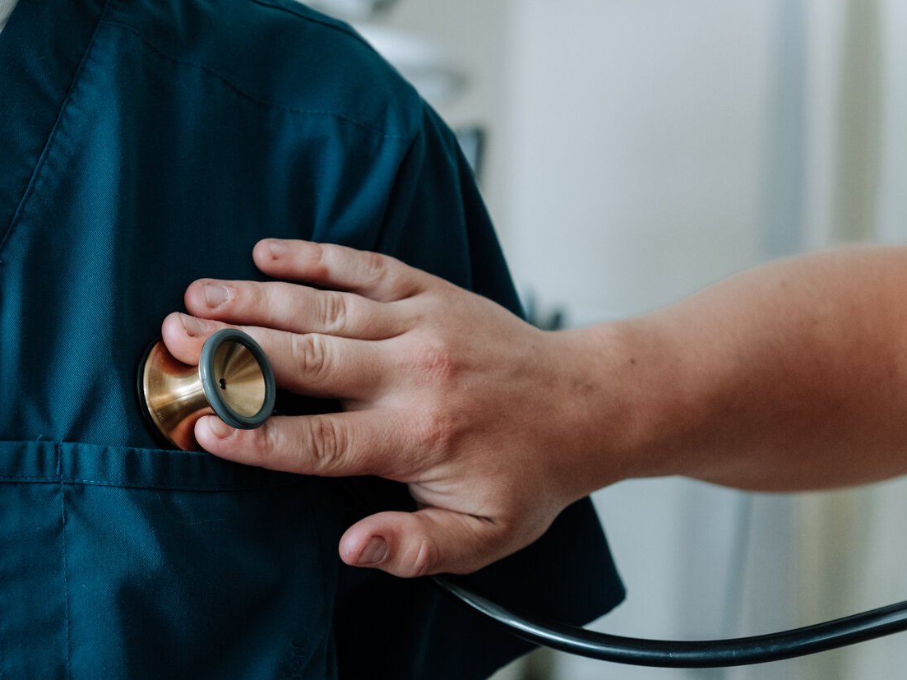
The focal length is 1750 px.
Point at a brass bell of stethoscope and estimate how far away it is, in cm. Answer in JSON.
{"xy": [206, 387], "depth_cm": 63.5}
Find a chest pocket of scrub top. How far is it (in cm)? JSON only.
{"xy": [164, 646], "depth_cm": 65.7}
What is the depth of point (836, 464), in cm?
84.0
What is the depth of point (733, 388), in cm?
78.2
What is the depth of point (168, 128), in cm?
70.2
